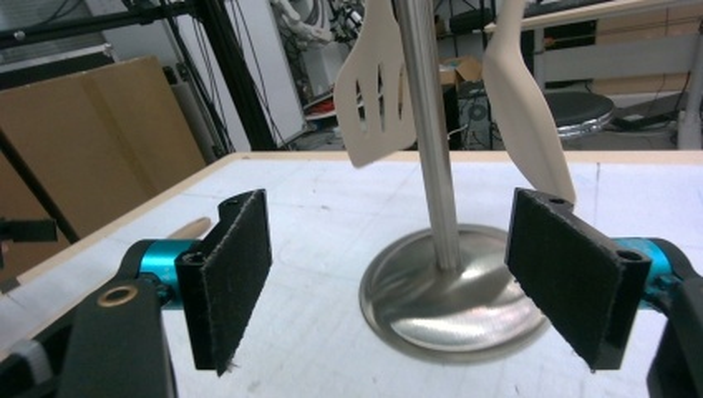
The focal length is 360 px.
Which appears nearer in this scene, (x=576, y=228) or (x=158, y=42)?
(x=576, y=228)

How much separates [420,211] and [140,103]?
76.44 inches

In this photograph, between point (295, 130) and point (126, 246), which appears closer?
point (126, 246)

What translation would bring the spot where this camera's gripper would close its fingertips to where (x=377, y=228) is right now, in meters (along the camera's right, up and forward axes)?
(0.018, -0.024, 0.261)

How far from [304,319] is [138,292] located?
23.7 centimetres

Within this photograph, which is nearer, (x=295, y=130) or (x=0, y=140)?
(x=0, y=140)

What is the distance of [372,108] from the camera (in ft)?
0.856

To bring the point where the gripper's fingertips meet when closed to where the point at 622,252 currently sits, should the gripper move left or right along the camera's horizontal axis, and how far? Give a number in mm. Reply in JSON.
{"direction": "right", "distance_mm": 41}

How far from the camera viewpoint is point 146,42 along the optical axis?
6.814 feet

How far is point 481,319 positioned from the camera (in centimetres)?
23.6

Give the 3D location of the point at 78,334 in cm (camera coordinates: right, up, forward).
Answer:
(-4.1, -2.0, 5.4)

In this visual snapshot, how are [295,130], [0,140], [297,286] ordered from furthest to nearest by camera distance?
[295,130] → [0,140] → [297,286]

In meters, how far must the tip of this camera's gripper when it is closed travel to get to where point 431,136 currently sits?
0.122

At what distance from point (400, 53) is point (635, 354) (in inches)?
9.09

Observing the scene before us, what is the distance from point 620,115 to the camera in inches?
68.54

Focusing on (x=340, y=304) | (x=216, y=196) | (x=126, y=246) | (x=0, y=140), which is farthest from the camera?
(x=0, y=140)

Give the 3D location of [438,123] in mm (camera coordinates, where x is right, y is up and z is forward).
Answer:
(52, 45, 217)

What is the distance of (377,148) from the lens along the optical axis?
286 mm

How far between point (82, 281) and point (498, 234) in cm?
47.5

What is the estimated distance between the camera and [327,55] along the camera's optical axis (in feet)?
9.592

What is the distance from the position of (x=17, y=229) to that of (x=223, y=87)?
1302mm

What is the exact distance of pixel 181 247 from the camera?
0.078m

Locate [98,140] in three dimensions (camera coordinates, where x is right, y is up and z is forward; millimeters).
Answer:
(-1211, 279, 1713)

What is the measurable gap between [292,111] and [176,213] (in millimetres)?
2187

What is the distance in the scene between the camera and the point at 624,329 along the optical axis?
66mm

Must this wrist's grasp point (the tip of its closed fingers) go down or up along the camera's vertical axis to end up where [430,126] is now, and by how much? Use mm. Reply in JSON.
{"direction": "up", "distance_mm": 49}

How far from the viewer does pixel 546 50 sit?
167.3 centimetres
